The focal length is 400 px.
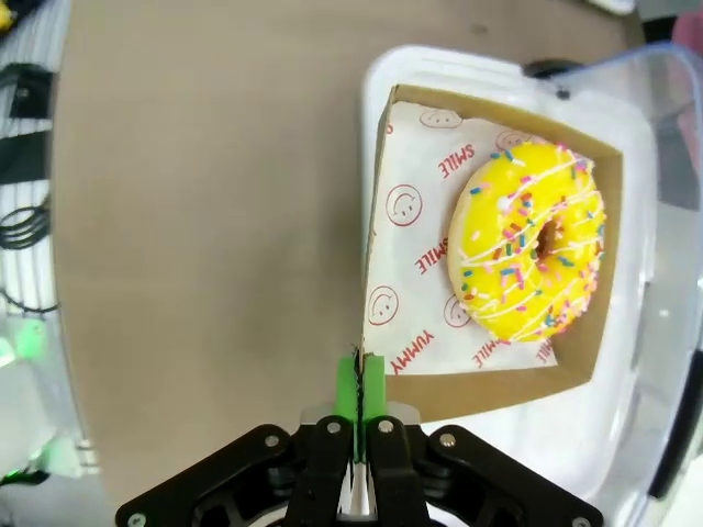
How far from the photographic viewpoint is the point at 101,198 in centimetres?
25.9

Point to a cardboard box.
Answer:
(483, 393)

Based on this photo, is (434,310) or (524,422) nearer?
(434,310)

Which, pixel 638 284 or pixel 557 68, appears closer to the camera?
pixel 557 68

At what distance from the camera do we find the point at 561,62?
0.767 feet

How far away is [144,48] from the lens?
0.24 meters

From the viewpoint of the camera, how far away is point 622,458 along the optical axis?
38.6 cm

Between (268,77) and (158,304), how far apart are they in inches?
7.53

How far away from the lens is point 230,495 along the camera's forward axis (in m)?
0.08

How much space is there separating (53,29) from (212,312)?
1.474ft

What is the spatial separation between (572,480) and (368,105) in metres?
0.47

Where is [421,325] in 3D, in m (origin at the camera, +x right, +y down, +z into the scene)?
(0.034, 0.026, 0.190)

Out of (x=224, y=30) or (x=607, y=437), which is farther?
(x=607, y=437)

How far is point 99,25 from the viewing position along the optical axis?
0.759ft

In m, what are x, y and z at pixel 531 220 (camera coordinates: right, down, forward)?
(0.083, -0.024, 0.172)

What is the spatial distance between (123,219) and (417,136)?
22.6 cm

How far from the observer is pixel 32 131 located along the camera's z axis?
345 millimetres

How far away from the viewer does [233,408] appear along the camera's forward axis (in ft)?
1.00
